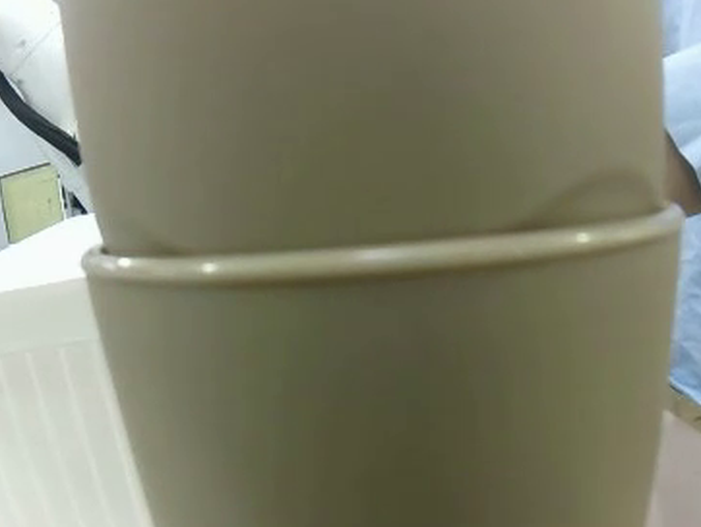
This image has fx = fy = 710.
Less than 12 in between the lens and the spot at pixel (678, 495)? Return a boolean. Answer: false
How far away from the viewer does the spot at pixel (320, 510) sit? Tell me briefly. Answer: The distance from the camera to the spot at pixel (320, 510) is 64 mm.
